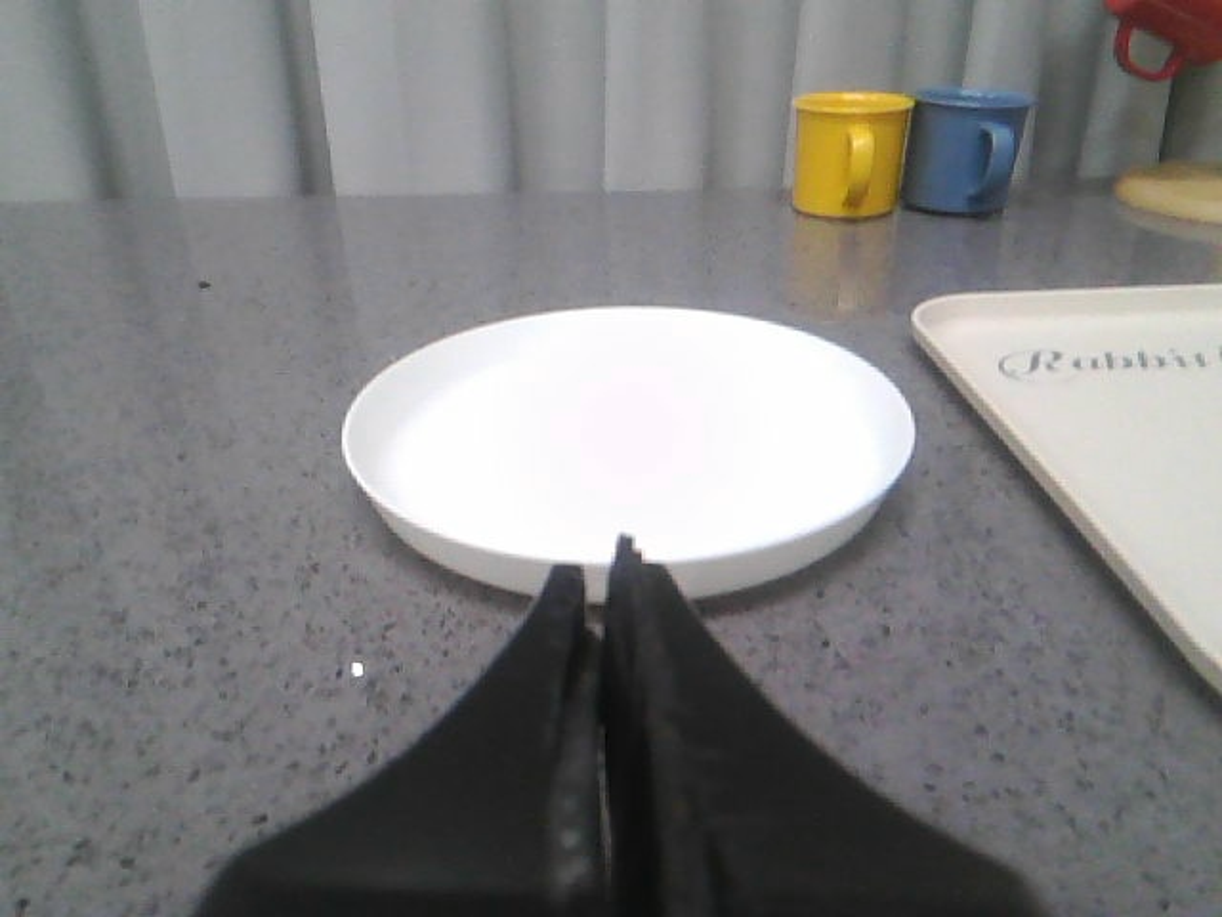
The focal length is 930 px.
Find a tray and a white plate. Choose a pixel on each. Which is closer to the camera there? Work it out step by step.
Tray: at (1148, 476), depth: about 29.2 cm
White plate: at (629, 432), depth: about 33.4 cm
Compare the depths: 29.2 < 33.4
Closer: tray
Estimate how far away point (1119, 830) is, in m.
0.177
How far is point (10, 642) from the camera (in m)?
0.237
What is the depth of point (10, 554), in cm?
27.3
